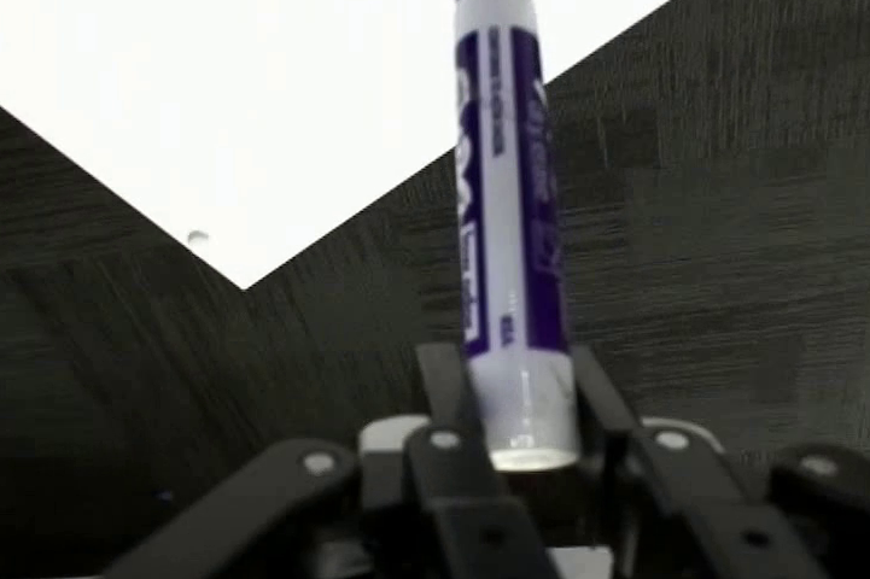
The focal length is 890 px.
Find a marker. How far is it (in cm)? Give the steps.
Pixel: (507, 183)
Edge pixels: (457, 179), (552, 171)
Size in pixels = √((552 - 457)² + (179 - 171)²) = 95 px
Physical size ≈ 1.8 cm
Depth = focal length · physical size / size in pixels = 890 · 1.8 / 95 = 16.9 cm
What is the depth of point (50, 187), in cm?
123.6
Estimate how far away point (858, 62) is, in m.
1.001
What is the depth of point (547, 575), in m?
0.092
